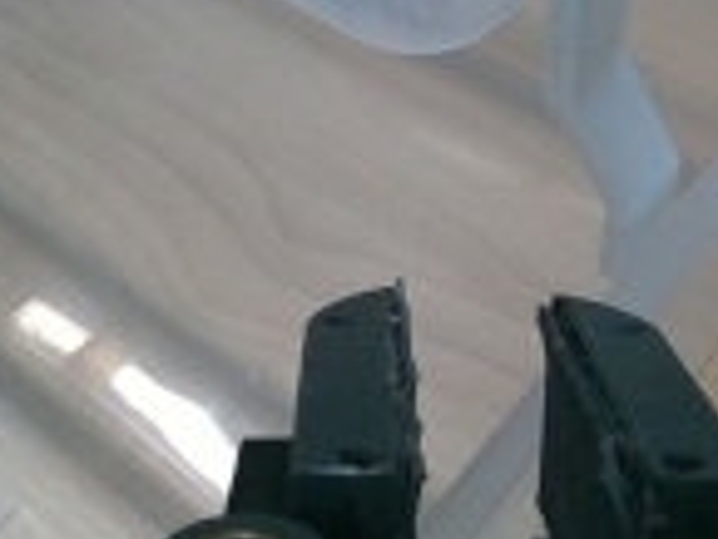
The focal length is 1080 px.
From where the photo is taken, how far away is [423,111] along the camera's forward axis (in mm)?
277

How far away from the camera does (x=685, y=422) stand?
81 mm

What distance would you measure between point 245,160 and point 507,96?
6.9 cm

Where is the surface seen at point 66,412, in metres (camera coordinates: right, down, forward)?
(-0.063, 0.031, 0.234)

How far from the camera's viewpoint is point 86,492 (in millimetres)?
222

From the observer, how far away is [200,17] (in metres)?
0.304

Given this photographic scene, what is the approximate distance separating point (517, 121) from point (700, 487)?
0.676 ft

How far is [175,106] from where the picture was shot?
28.5 centimetres

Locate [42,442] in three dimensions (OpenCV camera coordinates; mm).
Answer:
(-68, 37, 230)

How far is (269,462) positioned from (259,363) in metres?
0.150

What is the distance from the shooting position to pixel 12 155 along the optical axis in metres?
0.280

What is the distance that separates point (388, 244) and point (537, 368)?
47 mm

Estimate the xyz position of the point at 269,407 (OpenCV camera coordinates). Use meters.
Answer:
(-0.019, 0.030, 0.230)

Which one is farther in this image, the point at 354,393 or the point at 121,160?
the point at 121,160

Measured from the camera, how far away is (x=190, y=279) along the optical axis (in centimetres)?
25.2

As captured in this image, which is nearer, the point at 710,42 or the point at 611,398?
the point at 611,398

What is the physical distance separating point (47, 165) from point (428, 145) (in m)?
0.097

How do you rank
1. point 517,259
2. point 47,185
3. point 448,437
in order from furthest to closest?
point 47,185
point 517,259
point 448,437

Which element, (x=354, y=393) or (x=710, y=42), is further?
(x=710, y=42)

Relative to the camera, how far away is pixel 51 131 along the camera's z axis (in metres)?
0.284

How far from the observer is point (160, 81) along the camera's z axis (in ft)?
0.954

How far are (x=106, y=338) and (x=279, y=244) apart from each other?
0.045m

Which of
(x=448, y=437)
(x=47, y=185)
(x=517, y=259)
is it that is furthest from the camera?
(x=47, y=185)
